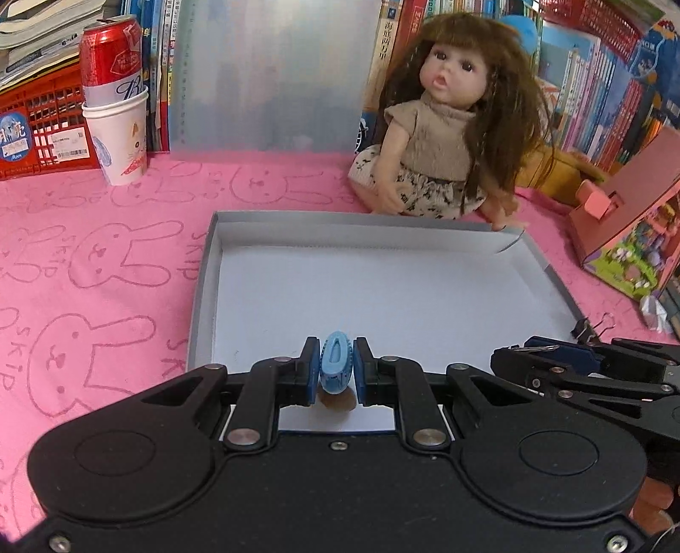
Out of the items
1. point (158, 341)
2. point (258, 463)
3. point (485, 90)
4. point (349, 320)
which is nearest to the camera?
point (258, 463)

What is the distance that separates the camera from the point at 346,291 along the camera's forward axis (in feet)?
0.760

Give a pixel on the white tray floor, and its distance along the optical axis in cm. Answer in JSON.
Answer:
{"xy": [383, 298], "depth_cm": 23.4}

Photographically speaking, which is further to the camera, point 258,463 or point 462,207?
point 462,207

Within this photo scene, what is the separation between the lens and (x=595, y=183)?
0.421 m

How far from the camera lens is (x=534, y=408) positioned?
6.2 centimetres

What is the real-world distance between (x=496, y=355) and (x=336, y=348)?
0.339ft

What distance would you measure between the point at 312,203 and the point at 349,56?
0.592 feet

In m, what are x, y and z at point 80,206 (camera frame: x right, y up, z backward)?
(-0.274, 0.065, -0.247)

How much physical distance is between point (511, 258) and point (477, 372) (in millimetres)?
255

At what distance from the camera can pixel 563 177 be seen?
1.396 ft

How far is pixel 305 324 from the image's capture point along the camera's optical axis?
0.673ft

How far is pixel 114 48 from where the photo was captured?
0.572 ft

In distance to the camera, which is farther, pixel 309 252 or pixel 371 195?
pixel 371 195

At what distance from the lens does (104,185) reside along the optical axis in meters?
0.278

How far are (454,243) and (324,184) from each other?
15.2 cm

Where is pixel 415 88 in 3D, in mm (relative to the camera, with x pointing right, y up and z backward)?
(77, 182, -279)

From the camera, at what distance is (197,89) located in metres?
0.297
